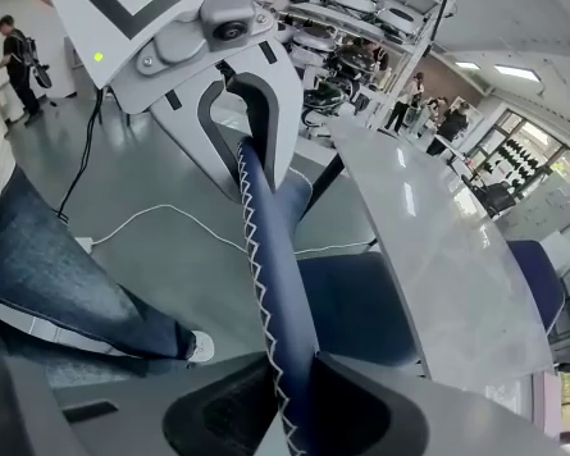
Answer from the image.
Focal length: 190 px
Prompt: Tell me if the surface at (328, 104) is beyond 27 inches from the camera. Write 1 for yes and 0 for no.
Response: 1

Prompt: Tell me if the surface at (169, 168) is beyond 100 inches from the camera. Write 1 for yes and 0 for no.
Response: 0

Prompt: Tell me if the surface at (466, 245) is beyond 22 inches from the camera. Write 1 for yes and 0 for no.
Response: 0

